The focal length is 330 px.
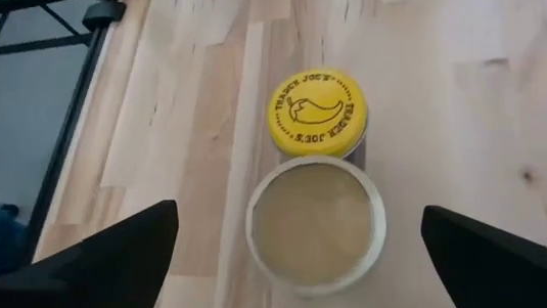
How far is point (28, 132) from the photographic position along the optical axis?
163.6 centimetres

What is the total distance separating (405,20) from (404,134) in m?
0.113

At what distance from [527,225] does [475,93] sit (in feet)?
0.334

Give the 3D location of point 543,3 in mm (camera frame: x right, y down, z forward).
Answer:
(216, -120, 269)

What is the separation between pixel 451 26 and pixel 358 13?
0.081m

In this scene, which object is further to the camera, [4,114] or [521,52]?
[4,114]

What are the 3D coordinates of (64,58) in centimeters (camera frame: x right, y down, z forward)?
(-114.3, -52.0, 180.1)

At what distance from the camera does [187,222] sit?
0.273m

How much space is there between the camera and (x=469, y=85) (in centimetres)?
25.8

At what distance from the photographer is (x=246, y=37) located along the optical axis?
0.340 m

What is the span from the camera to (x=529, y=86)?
0.246 m

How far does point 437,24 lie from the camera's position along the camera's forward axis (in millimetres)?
288

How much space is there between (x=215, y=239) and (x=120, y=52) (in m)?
0.257

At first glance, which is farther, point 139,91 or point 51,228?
point 139,91

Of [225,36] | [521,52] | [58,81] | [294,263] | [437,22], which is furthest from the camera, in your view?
[58,81]

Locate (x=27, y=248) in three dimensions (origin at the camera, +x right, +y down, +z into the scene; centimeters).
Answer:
(-23.3, 8.9, 30.6)

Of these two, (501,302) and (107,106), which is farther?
(107,106)

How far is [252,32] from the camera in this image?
1.117 feet

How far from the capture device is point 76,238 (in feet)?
0.969

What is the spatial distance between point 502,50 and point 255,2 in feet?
0.770

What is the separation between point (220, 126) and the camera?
0.996ft

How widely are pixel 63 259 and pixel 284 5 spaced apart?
1.090ft

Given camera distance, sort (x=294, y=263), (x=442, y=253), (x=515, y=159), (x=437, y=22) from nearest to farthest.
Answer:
(x=442, y=253)
(x=294, y=263)
(x=515, y=159)
(x=437, y=22)
